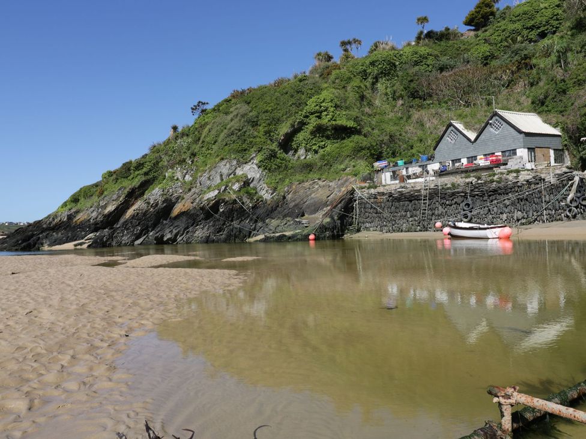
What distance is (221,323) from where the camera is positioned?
9.12m

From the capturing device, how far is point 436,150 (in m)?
45.2

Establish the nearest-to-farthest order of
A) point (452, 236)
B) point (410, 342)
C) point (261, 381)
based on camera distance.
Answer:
point (261, 381) → point (410, 342) → point (452, 236)

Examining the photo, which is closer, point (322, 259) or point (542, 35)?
point (322, 259)

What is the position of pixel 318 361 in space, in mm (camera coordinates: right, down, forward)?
(425, 2374, 6625)

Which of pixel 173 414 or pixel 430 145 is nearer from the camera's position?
pixel 173 414

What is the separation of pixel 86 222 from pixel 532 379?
5806cm

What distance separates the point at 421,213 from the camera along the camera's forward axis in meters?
36.6

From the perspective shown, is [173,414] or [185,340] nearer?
[173,414]

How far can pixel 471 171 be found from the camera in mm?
35812

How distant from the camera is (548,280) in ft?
41.8

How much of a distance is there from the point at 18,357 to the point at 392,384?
6.11 m

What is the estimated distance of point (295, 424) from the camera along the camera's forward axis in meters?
4.60

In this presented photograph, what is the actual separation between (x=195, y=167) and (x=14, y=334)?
47.6 metres

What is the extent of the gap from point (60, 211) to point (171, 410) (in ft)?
212

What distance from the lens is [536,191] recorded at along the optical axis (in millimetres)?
30797

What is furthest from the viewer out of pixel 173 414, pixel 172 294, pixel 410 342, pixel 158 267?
pixel 158 267

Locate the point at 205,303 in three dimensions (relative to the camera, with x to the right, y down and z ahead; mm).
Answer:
(-2504, 2401, 11406)

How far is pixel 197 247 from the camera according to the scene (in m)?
36.9

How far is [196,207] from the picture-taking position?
155ft

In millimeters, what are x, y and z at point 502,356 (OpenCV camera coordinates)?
(3399, 2222, 6445)

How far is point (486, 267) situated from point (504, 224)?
17.7 metres

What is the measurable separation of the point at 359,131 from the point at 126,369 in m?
47.4
